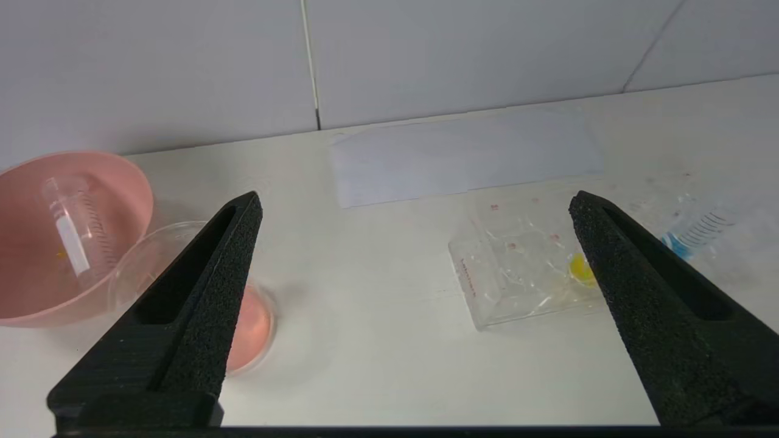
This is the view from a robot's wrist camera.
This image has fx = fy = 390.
Figure out the length of the white paper sheet.
A: 6.3 inches
B: 3.2 inches
C: 12.4 inches
D: 24.2 inches

C

